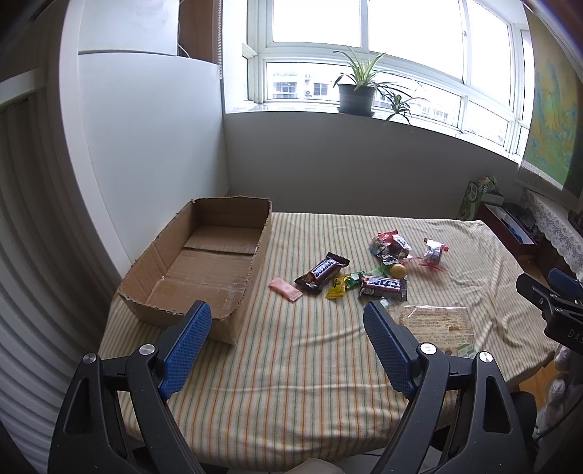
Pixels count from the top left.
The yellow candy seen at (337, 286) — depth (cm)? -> 30.5 cm
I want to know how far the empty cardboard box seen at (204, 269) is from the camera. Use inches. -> 13.4 in
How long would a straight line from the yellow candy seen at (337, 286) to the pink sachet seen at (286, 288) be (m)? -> 0.072 m
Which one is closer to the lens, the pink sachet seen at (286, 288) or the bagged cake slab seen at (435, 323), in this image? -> the bagged cake slab
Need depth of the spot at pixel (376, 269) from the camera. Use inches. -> 13.4 in
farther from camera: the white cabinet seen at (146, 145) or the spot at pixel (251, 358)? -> the white cabinet seen at (146, 145)
